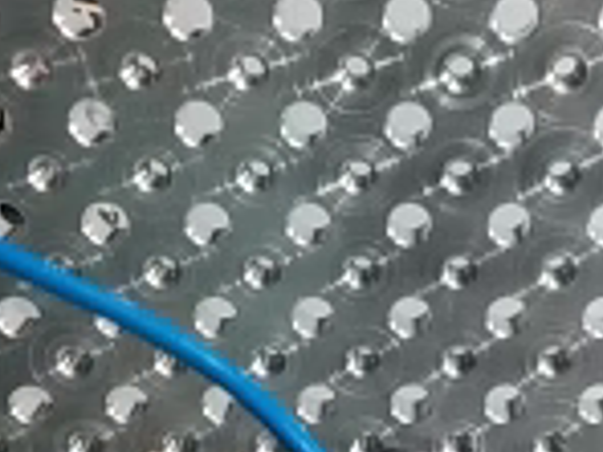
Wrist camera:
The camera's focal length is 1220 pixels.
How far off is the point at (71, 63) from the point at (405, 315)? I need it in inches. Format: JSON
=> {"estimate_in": 3.1}
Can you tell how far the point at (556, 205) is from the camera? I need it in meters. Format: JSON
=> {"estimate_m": 0.237}
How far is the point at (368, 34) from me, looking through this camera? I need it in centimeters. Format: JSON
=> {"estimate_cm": 22.7}
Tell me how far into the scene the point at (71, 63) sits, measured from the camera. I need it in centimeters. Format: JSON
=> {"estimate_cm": 23.2}
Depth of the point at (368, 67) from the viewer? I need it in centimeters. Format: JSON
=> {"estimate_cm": 23.1}
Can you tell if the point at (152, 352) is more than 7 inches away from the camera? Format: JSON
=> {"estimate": true}
